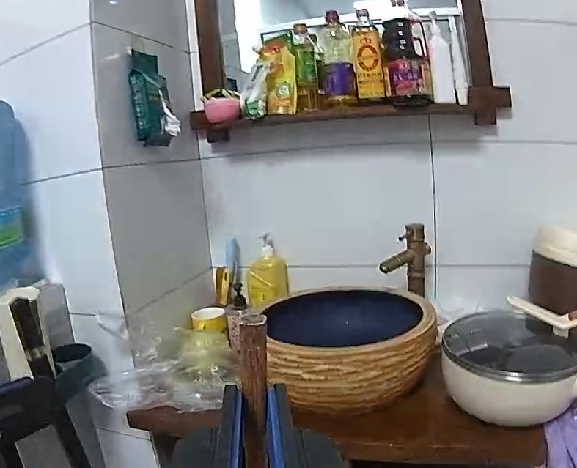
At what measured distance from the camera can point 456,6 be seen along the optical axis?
947mm

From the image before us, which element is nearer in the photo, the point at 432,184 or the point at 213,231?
the point at 432,184

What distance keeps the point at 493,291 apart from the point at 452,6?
27.87 inches

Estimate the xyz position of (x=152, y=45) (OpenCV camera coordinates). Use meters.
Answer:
(-0.312, -0.456, 0.976)

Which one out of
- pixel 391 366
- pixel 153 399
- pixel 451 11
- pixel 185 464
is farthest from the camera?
pixel 451 11

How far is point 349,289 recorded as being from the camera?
41.68 inches

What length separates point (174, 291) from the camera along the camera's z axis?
3.428 ft

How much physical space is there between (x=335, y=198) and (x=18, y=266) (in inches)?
29.65

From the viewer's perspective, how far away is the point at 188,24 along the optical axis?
113.4 centimetres

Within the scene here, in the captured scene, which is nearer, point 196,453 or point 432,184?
point 196,453

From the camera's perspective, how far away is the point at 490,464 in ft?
2.04

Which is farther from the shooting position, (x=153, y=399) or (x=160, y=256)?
(x=160, y=256)

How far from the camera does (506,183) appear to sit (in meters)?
0.99

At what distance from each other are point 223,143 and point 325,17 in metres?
0.43

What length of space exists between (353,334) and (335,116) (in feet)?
1.61

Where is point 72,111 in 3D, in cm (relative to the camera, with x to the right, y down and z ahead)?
(-42.2, -25.4, 80.4)

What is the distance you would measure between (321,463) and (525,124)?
1.08 m

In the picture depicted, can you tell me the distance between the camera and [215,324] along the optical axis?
1058 mm

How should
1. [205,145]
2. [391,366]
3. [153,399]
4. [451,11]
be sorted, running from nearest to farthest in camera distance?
1. [391,366]
2. [153,399]
3. [451,11]
4. [205,145]

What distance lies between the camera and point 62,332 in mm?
880

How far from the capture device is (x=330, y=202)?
1.12 metres

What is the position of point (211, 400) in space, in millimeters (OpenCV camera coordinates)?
(-149, 326, 831)

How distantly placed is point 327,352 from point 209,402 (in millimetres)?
279
